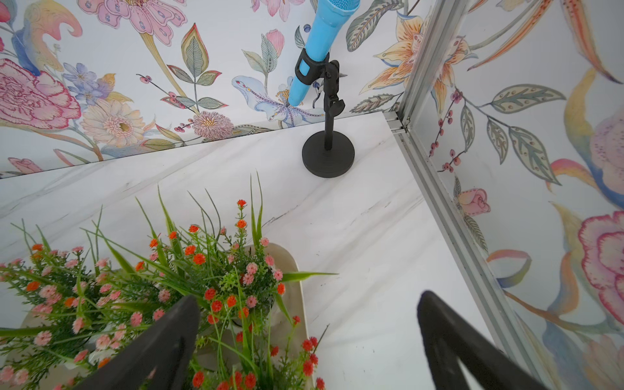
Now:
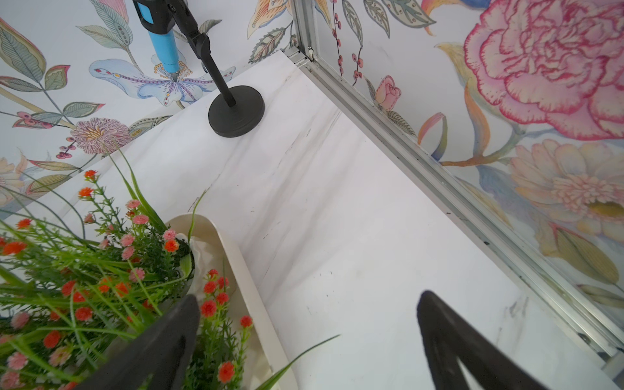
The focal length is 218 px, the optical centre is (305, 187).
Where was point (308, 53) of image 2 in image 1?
[404, 122]
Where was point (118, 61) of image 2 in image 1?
[255, 80]
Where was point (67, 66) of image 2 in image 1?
[219, 73]
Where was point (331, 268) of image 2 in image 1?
[374, 346]
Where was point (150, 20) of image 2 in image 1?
[304, 74]
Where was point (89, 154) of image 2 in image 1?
[196, 135]
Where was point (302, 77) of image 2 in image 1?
[395, 147]
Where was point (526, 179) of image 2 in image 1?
[601, 368]
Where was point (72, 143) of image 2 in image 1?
[190, 123]
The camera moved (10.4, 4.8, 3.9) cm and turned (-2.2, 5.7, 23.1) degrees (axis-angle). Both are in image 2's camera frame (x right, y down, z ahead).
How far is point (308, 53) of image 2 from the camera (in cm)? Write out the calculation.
Same point in image 1: (404, 122)
Lens distortion: small, but non-square pixels can throw off triangulation
Depth by eye: about 51.3 cm
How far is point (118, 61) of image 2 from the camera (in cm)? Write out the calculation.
Same point in image 1: (255, 80)
Lens distortion: small, but non-square pixels can throw off triangulation
Depth by eye: about 36.6 cm
